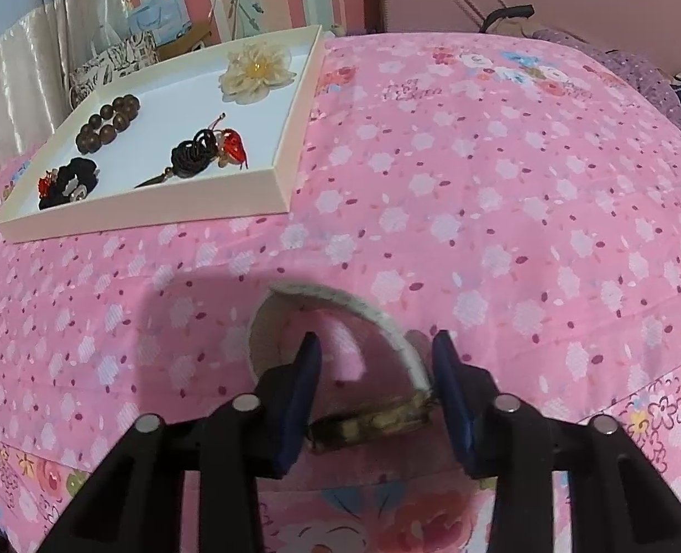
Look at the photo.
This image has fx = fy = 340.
> The spot at pixel (460, 389) is how far from the camera? (Unit: centimetres) Round it.
8
> How far off is the cream flower brooch at (258, 73) from whoever took this picture? (Unit: centimetres) Round it.
26
> What distance is the spot at pixel (425, 241) from the camera at? (Unit: centimetres) Round it.
16
> What's the distance between the spot at pixel (460, 389) and the spot at pixel (480, 89)? (Unit: centimetres) Round it.
24
> Verify: the white tray at (153, 214) has smaller depth from the camera than the watch at (374, 426). (Y/N)
N
> How far away does the spot at pixel (101, 241) sit from the point where this was shot? (Unit: centimetres) Round it.
20
> Find the distance between the spot at pixel (461, 330) and the camera. (Unit: centimetres) Round it.
13
> Okay, the spot at pixel (439, 31) versus the spot at pixel (521, 48): which one's closer to the camera?
spot at pixel (521, 48)
